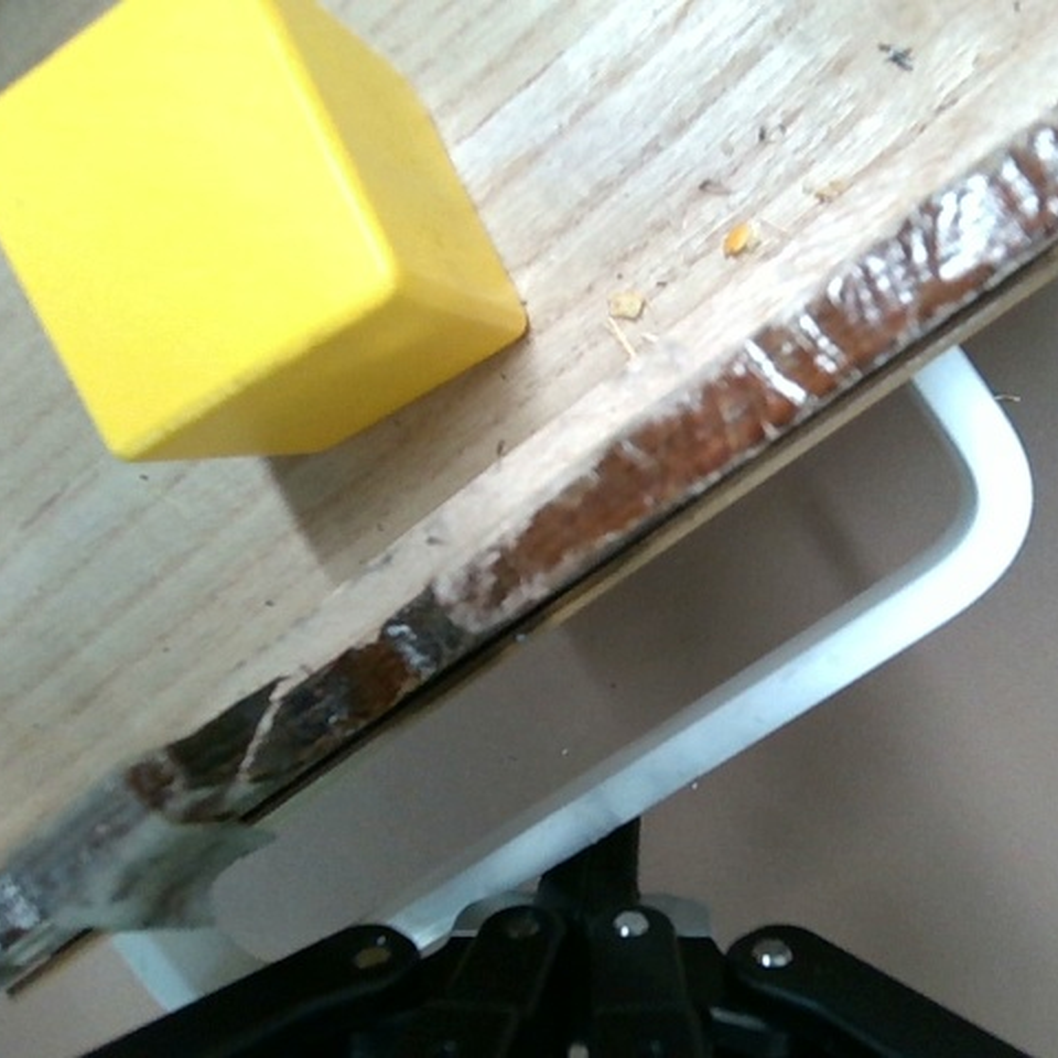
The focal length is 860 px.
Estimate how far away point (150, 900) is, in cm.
12.2
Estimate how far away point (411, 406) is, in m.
0.157
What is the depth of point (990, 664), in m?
0.249
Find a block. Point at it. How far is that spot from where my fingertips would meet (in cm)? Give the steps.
Where the fingertips would meet: pixel (594, 861), depth: about 16.4 cm
Block: pixel (228, 208), depth: about 10.8 cm
Ahead = object depth - fingertip depth = 10.8 - 16.4 = -5.6 cm
Right of the fingertips: about -4.3 cm
Down from the fingertips: about -10.4 cm
Straight-line distance = sqrt(ahead^2 + right^2 + down^2) = sqrt((-5.6)^2 + (-4.3)^2 + (-10.4)^2) = 12.6 cm
